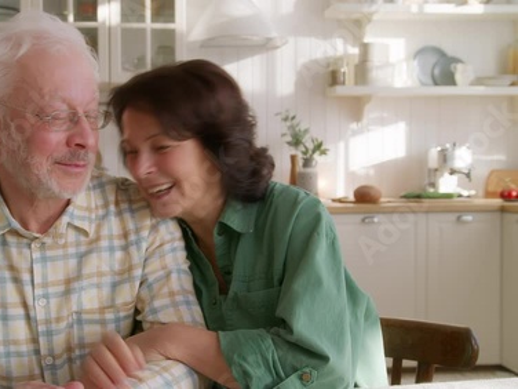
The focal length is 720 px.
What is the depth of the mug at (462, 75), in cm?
421.3
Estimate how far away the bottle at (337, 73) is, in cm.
418.0
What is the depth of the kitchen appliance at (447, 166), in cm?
418.8
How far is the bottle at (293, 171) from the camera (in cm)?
417.2
